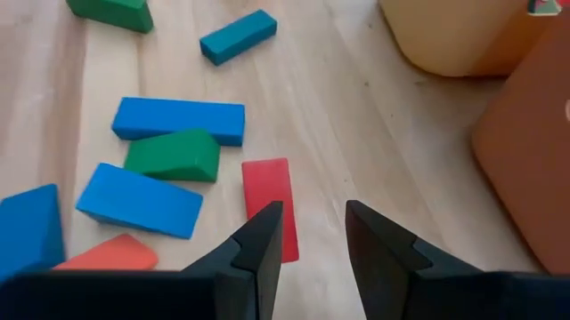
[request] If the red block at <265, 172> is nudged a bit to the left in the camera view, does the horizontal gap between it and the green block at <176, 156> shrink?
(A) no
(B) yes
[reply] (B) yes
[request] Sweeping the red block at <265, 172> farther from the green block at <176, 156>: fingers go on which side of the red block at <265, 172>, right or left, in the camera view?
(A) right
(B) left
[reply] (B) left
